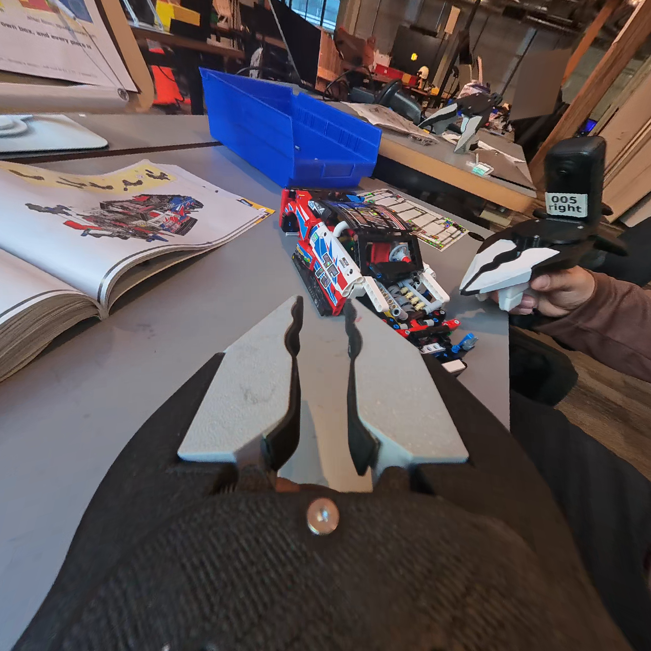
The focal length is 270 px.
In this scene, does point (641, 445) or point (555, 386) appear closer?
point (555, 386)

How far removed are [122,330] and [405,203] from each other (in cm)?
53.3

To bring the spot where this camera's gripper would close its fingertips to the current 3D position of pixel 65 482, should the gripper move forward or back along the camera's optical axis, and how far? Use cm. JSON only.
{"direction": "back", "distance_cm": 1.9}

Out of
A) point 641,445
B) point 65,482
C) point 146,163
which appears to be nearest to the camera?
point 65,482

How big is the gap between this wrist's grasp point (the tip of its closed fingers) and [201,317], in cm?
12.6

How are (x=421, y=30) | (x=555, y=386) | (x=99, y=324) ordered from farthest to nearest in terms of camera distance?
(x=421, y=30), (x=555, y=386), (x=99, y=324)

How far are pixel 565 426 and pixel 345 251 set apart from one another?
14.78 inches

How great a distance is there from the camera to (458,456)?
0.064m

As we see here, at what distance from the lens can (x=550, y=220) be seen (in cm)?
32.0

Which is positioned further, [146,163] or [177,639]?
[146,163]

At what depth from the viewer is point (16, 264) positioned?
0.182m

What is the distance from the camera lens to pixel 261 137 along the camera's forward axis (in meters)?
0.443

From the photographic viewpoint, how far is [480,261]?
298 millimetres

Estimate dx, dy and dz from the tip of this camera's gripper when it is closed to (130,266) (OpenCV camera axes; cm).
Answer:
(-14.4, -2.9, 5.0)

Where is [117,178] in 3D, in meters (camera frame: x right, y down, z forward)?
(-0.263, -0.186, 0.346)

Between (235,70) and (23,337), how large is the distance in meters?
2.945

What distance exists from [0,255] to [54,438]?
0.137 m

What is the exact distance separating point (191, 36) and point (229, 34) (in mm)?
3340

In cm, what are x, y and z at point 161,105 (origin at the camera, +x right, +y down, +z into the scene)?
(-159.3, -213.3, 265.4)

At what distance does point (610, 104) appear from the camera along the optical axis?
14.051ft

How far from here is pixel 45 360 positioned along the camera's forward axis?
17.2cm

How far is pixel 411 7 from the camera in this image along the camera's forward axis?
497.6 cm

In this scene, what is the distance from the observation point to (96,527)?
0.169ft

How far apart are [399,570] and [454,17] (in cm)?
740.8

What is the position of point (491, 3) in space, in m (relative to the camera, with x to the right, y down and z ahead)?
(3.042, -5.889, 4.996)

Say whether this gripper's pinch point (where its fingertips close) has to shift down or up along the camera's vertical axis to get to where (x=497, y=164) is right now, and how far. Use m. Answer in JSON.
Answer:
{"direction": "up", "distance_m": 0.354}

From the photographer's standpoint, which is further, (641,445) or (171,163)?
(641,445)
